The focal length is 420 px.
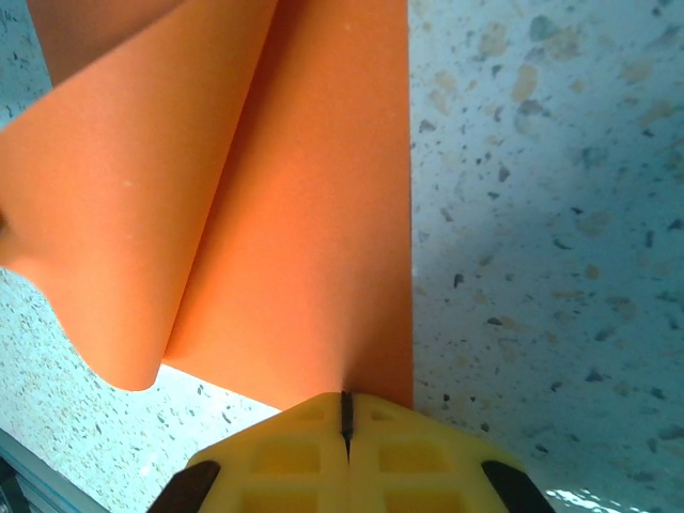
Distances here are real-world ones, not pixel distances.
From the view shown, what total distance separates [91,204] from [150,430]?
0.357 feet

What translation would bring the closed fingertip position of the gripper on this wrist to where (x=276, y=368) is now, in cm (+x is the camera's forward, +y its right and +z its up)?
(0.9, -1.8, 0.8)

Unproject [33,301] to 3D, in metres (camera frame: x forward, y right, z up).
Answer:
(0.172, -0.128, -0.017)

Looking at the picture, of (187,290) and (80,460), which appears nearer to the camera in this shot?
(187,290)

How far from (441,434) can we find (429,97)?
55mm

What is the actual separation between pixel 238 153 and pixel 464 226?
4.7 cm

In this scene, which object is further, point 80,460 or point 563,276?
point 80,460

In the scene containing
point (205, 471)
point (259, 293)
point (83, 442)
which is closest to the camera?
point (205, 471)

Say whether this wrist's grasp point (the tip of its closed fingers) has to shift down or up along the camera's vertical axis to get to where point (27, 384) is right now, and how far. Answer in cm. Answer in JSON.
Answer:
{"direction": "down", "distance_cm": 3.0}

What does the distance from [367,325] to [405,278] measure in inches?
0.55

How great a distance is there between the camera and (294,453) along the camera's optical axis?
7.1 cm

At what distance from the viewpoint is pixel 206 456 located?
0.212ft

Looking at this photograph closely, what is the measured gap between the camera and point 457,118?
0.062 metres

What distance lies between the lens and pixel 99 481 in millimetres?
207

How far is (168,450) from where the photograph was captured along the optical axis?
153mm

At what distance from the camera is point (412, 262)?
0.074 m

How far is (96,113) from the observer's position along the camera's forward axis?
0.069m

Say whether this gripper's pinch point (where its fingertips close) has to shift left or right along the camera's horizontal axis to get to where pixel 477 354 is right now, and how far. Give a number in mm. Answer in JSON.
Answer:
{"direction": "right", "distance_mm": 22}

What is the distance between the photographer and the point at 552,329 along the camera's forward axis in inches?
2.56

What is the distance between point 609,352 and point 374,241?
0.041 meters

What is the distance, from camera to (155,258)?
3.49 inches

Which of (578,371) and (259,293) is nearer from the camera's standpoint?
(578,371)

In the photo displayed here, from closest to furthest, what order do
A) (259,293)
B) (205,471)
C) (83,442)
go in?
(205,471) → (259,293) → (83,442)

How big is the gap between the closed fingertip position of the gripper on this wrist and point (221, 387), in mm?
44

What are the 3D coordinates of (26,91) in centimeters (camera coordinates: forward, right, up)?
(12.0, -9.2, 4.9)

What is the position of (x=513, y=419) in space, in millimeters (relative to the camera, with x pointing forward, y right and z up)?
(74, 30, -28)
